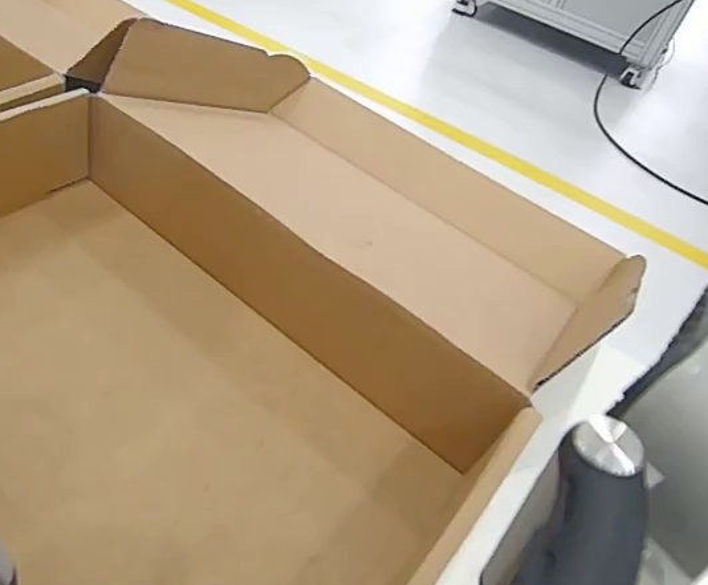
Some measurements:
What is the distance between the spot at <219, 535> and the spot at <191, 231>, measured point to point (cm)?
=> Straight line: 19.0 centimetres.
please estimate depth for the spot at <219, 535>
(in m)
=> The depth is 0.288 metres.
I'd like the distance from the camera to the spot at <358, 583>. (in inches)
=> Somewhere near 11.5 inches.
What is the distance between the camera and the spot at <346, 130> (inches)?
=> Approximately 22.6 inches.
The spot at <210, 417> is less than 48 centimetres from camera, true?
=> yes
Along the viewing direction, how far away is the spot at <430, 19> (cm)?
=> It's roughly 280.3 centimetres from the lens.
